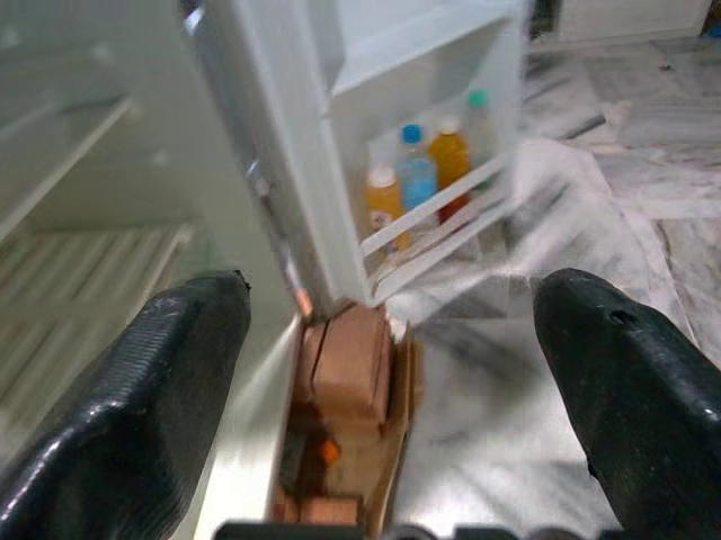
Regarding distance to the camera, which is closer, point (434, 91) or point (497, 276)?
point (434, 91)

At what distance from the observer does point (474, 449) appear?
30.66 inches

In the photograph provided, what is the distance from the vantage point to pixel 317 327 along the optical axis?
759 millimetres

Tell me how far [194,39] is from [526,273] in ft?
2.732

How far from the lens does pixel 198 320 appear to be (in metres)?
0.072

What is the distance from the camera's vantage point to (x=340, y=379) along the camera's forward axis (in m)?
0.695

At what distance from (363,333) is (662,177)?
988 mm

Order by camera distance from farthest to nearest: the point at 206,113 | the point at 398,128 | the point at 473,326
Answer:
the point at 473,326, the point at 398,128, the point at 206,113

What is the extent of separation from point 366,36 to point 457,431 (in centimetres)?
64.0

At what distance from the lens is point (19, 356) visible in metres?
0.434

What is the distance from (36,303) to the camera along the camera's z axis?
490 mm

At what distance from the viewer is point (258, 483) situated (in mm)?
531

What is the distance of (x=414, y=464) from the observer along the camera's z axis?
2.531ft

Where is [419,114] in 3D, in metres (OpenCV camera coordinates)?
(0.081, -0.228, 0.674)

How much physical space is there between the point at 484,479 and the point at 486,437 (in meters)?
0.072

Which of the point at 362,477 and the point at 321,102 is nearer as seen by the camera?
the point at 321,102

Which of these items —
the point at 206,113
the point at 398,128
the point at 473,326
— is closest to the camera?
the point at 206,113

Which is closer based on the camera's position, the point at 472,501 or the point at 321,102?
the point at 321,102

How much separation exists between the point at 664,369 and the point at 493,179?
72.6 cm

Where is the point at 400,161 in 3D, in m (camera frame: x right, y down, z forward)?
(0.053, -0.157, 0.671)

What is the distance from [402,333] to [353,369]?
27.4 centimetres

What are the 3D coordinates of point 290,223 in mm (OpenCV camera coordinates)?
(-97, -60, 603)

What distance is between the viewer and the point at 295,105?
47.8 centimetres
